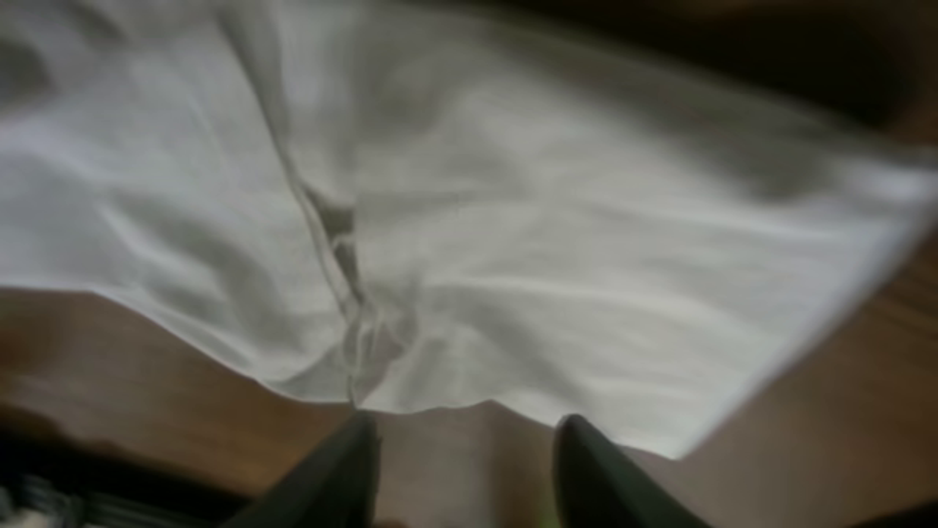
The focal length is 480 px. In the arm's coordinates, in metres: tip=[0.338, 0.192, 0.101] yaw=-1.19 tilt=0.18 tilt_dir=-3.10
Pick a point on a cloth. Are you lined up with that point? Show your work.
Cloth: at (441, 207)
Where the gripper would land: (480, 236)
Gap right in the picture ≈ -0.013 m
Gap up in the picture ≈ 0.012 m
Picture right, in the arm's axes = (cos(yaw), sin(yaw)) = (cos(-1.19), sin(-1.19)) = (0.372, -0.928)
Picture up, in the arm's axes = (-sin(yaw), cos(yaw)) = (0.928, 0.372)
Move = gap right * picture right + gap up * picture up = -0.013 * (0.372, -0.928) + 0.012 * (0.928, 0.372) = (0.006, 0.017) m
Goal = tip + move = (0.338, 0.192) + (0.006, 0.017) = (0.344, 0.209) m
Length of the move = sqrt(0.006^2 + 0.017^2) = 0.018 m
Lined up (within 0.02 m)? 0.018 < 0.02, so yes
